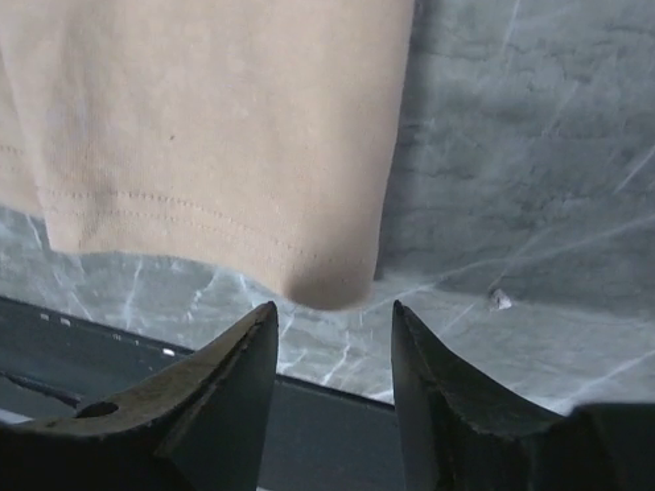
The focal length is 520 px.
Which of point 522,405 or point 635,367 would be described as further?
point 635,367

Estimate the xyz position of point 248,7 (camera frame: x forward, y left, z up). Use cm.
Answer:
(11.4, 1.7, 5.2)

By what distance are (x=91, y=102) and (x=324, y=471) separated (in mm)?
207

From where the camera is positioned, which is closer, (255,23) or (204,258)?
(255,23)

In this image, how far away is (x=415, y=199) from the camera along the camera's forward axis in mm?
138

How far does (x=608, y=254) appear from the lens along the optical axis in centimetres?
13.1

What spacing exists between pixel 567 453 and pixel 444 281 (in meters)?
0.121

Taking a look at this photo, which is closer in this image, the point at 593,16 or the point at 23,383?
the point at 593,16

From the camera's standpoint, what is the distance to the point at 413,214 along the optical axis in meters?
0.142

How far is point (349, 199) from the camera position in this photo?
130 mm

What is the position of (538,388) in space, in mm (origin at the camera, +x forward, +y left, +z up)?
(176, -73, -50)

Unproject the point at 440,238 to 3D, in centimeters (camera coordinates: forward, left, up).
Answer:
(14.5, -3.2, 0.2)

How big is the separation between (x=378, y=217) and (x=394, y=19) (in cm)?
5.0

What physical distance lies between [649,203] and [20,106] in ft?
0.544

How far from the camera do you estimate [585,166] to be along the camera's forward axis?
11.8 cm

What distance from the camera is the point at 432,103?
0.119 meters

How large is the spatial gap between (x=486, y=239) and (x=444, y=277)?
20 mm

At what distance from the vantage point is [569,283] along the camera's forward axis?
0.464 feet

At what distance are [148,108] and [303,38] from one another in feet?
0.165

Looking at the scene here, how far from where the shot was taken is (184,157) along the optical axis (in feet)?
0.477

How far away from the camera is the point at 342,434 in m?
0.235

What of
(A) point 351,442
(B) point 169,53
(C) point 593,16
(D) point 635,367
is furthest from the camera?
(A) point 351,442

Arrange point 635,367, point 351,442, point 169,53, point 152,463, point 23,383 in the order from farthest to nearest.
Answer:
point 23,383 → point 351,442 → point 635,367 → point 169,53 → point 152,463
